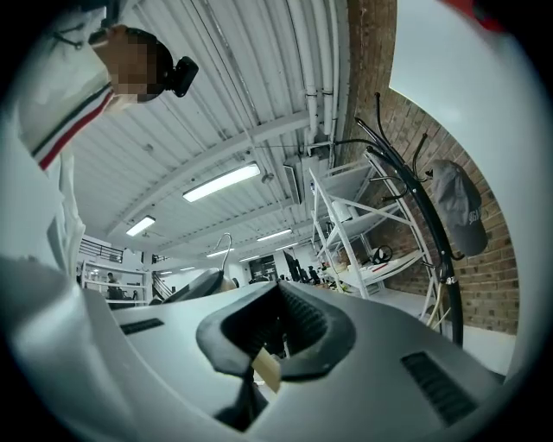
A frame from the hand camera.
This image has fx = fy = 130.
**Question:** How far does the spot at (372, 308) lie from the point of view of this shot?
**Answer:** 0.06 m

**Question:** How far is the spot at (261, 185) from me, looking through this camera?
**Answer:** 2.55 m

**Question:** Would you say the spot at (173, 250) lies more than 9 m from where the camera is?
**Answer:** no

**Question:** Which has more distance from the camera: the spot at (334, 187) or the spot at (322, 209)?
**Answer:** the spot at (322, 209)

